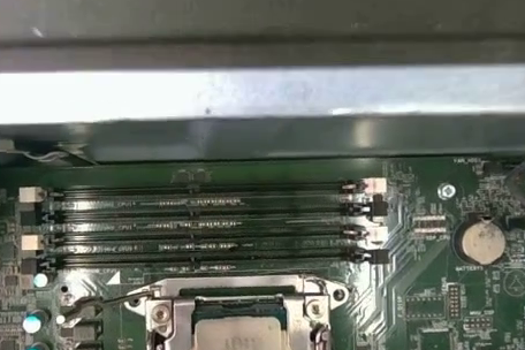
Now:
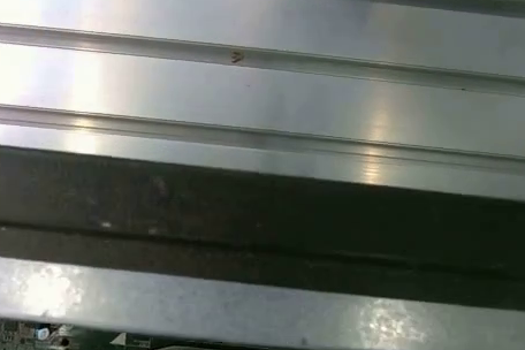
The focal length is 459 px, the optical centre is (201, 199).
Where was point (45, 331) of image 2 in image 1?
[43, 277]
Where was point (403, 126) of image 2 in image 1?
hidden
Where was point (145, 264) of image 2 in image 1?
[71, 63]
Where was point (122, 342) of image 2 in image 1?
[117, 281]
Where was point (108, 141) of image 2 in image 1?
hidden
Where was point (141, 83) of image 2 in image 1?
hidden
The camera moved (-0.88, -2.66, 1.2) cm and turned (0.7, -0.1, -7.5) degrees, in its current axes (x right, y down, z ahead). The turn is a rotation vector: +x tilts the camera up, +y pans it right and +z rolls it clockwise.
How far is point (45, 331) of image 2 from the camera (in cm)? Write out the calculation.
In image 1: (43, 277)
Lens distortion: small
Without the rotation = (43, 277) rotated by (-0.7, 0.1, 7.5) degrees = (34, 261)
Disparity in y = 261 - 331 = -70 px
Pixels from centre = 261 - 199 = 62 px
Depth = (focal length * move down - pixels from centre * move ahead) / disparity = (459 * (-2.66) - 62 * 1.2) / (-70) = (-1220.94 - 74.4) / (-70) = -1295.34 / (-70) = 18.5 cm
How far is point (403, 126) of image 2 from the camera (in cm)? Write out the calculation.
In image 1: hidden, so can't triangulate
Estimated depth: about 22.5 cm
